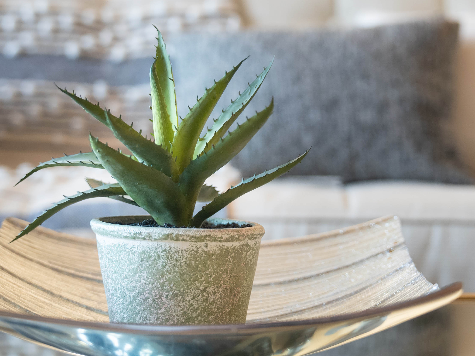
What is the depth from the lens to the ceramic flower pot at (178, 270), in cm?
83.6
